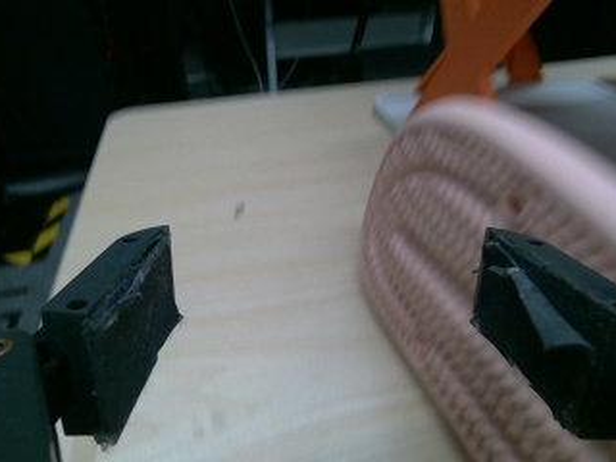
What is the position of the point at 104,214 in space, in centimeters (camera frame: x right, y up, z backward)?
(-14.2, 1.1, -28.5)

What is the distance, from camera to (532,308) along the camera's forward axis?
79 mm

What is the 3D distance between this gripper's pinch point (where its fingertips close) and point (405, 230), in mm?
85

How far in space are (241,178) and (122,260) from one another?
9.70 inches

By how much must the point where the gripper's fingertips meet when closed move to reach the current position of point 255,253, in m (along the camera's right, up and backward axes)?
(-0.037, -0.006, -0.137)

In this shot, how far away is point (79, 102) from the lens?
54.36 inches

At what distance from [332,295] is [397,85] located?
339mm

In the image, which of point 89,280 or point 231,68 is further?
point 231,68

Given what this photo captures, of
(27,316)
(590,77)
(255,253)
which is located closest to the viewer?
(255,253)

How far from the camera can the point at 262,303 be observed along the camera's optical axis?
0.219 metres

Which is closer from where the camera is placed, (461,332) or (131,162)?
(461,332)

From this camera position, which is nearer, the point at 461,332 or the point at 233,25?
the point at 461,332

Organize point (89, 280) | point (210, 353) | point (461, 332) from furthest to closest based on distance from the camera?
point (210, 353)
point (461, 332)
point (89, 280)

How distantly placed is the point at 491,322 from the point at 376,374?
4.01 inches

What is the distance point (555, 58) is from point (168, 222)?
1459 millimetres

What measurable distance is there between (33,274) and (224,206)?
1.102 metres

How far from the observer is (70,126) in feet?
4.615

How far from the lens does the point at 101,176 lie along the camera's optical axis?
1.073ft

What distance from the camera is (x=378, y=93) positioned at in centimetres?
46.5

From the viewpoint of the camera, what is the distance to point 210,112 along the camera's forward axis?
0.431 meters

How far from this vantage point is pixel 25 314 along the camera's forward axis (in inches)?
39.90

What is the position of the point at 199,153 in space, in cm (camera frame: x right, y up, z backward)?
(-9.4, 6.7, -35.7)

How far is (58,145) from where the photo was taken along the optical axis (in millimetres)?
1426

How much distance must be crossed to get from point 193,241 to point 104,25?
1.838 m

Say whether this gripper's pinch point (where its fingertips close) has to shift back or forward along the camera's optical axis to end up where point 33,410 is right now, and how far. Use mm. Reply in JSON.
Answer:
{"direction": "back", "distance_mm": 64}

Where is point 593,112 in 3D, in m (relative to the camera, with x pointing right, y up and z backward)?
(0.256, 0.106, -0.383)

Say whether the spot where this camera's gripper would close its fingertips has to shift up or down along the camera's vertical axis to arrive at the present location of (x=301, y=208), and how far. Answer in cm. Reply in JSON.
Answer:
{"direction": "up", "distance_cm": 2.3}
